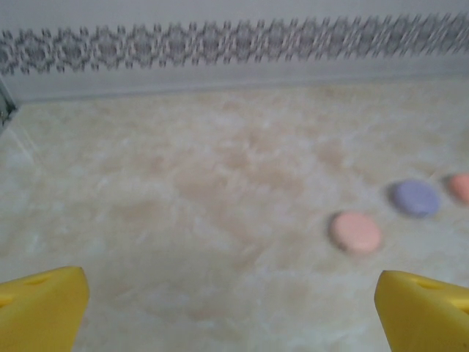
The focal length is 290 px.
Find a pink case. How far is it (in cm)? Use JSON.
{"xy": [355, 232], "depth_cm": 29.8}
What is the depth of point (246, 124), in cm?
46.2
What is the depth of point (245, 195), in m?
0.357
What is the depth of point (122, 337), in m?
0.243
